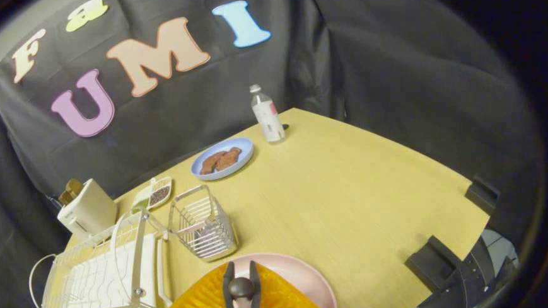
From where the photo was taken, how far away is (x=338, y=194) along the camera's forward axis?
1.230 ft

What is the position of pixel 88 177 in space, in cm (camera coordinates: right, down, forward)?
(-92.4, 9.0, 72.8)

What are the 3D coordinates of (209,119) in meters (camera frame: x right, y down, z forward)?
(-0.284, -0.182, 0.888)

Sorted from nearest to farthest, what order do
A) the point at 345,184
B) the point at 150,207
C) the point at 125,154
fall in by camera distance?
the point at 345,184, the point at 150,207, the point at 125,154

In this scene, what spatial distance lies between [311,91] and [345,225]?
2.659 ft

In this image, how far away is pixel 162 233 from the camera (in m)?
0.40

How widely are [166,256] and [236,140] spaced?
48.7cm

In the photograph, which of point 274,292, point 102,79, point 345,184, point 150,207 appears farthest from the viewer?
point 102,79

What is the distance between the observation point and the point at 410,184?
333mm

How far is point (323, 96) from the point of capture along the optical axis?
3.118ft

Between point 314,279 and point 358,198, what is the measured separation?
188mm

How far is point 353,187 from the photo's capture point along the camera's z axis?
37.8 centimetres

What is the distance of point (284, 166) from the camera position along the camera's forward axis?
51.3 centimetres

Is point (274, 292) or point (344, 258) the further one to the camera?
point (344, 258)

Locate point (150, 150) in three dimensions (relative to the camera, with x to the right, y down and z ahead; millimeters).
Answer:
(-567, -36, 841)

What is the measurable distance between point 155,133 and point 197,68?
1.267 ft

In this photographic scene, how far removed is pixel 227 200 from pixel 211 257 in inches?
6.97

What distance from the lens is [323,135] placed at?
0.60 m

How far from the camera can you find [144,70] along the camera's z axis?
693 mm

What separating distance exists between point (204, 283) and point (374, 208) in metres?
0.31

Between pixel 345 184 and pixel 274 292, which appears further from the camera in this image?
pixel 345 184

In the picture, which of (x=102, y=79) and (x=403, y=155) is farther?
(x=102, y=79)

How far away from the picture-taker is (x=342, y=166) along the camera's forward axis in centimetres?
44.7
